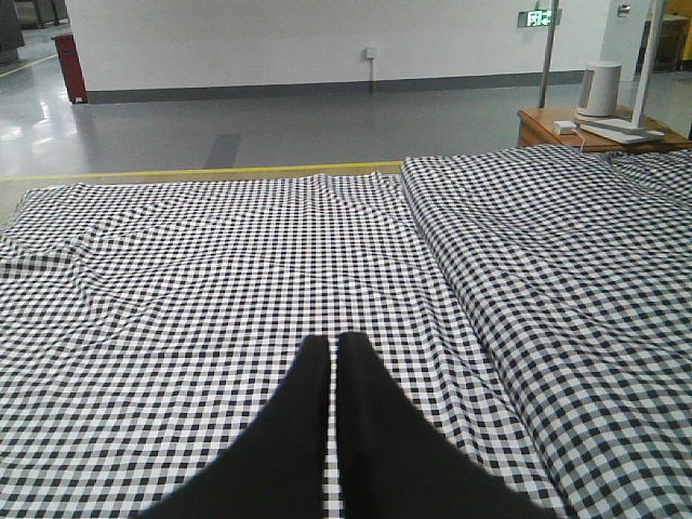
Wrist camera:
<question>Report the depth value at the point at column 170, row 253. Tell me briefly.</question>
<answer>The distance between the lens and the point at column 170, row 253 is 1.102 metres.</answer>
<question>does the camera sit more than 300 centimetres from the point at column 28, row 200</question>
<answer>No.</answer>
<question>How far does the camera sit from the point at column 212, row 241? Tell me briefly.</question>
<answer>Looking through the camera, the point at column 212, row 241 is about 1.143 metres away.</answer>
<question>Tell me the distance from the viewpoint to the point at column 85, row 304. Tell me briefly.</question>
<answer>Along the camera's viewing axis, the point at column 85, row 304 is 0.958 metres out.</answer>
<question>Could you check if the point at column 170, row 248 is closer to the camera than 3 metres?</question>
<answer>Yes.</answer>
